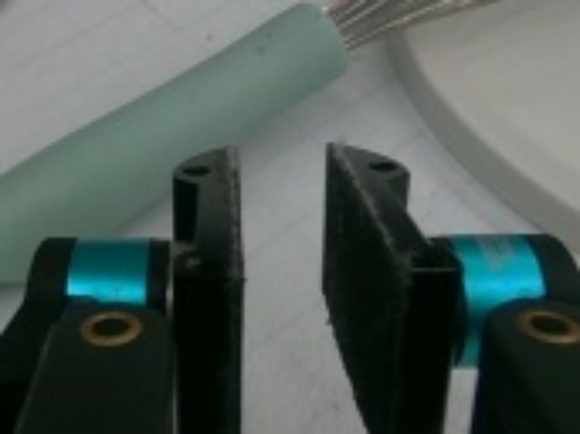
(1) Guess how far the spot at [313, 428] is from the lens.
Solution: Approximately 6.2 inches.
(2) What is the distance between the camera and the spot at [276, 354]?
Solution: Approximately 6.5 inches.
(3) Any idea how far the spot at [517, 191] is from the spot at [249, 205]?
Solution: Approximately 2.6 inches.
